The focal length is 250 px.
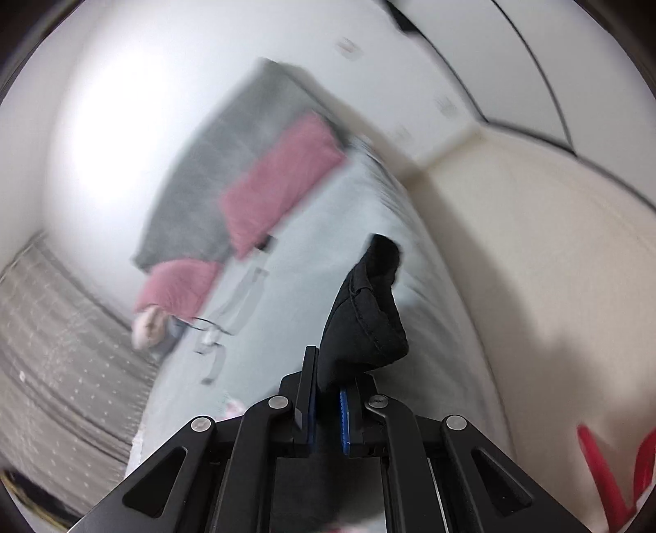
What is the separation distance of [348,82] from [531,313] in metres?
1.245

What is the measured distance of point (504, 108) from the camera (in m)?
0.651

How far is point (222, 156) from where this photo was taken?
43.39 inches

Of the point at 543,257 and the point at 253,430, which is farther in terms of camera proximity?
the point at 543,257

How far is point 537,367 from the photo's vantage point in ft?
1.367

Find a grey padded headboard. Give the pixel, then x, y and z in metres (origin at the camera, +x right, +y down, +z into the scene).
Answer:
[245,143], at (-0.421, -0.722, 1.058)

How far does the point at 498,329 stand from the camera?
555mm

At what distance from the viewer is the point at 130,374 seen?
1.785 meters

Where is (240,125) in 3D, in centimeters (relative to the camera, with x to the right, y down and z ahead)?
(-44.5, -80.8, 100.4)

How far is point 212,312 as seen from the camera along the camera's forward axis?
0.940m

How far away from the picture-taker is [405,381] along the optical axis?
0.149 metres

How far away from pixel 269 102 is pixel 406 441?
1.309 m

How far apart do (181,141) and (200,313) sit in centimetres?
100.1

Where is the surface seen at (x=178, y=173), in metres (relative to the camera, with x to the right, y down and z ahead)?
(-0.877, -0.670, 1.160)

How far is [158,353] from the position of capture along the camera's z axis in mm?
1337

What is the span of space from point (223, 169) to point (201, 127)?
0.291 metres

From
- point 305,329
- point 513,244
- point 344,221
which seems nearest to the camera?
point 305,329

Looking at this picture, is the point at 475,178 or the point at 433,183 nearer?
the point at 475,178
